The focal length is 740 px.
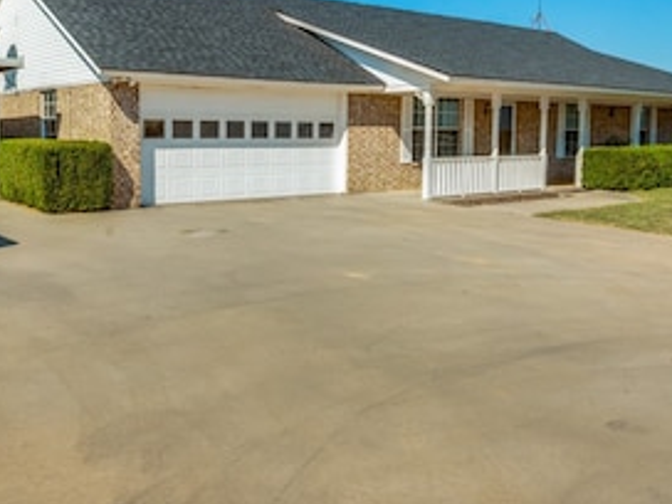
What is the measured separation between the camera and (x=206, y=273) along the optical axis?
28.3ft

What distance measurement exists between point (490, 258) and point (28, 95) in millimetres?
12904

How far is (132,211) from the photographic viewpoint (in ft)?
47.3

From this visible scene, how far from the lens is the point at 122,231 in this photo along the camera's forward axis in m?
11.8

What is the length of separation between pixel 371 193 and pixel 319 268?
33.2 feet

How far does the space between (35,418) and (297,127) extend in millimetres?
14308

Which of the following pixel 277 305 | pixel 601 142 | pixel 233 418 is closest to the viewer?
pixel 233 418

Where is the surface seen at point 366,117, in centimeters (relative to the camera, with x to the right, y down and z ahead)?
(72, -351, 1925)

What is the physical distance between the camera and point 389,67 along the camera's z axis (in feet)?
62.3

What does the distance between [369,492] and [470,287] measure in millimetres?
4918

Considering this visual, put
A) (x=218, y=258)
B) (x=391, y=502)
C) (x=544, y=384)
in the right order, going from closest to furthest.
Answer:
1. (x=391, y=502)
2. (x=544, y=384)
3. (x=218, y=258)

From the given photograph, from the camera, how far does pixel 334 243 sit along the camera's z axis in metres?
11.2

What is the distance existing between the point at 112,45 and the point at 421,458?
1323 centimetres

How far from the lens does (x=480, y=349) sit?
20.0 feet

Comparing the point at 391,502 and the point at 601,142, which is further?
the point at 601,142

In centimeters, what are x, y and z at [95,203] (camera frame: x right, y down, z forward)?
(-475, -94, 1396)

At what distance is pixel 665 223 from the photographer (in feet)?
48.7

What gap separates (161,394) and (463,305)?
3642 mm

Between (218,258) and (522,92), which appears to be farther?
(522,92)

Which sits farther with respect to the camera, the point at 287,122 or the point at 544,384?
the point at 287,122

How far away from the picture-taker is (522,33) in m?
28.9

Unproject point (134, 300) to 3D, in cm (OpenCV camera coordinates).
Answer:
(-200, 47, 715)

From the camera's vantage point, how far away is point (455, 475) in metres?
3.90
